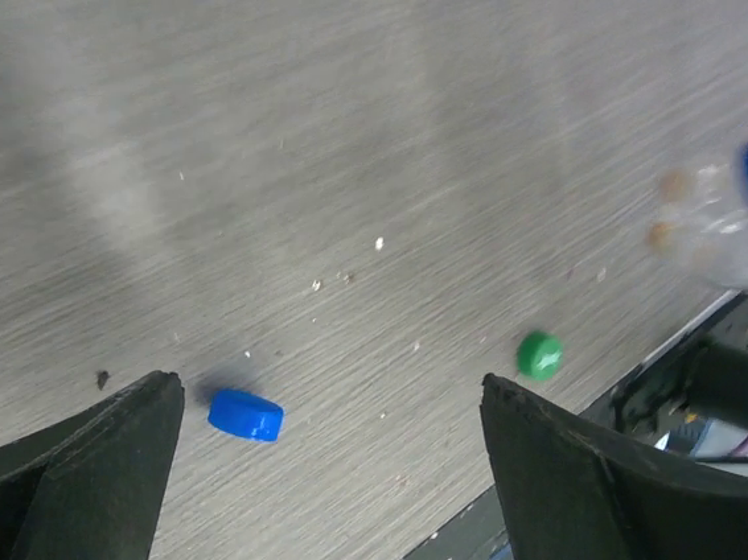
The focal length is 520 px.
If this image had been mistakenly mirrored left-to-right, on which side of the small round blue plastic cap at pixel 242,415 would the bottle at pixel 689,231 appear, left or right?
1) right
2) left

2

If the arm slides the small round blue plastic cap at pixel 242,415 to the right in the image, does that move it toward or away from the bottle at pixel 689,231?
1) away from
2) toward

2

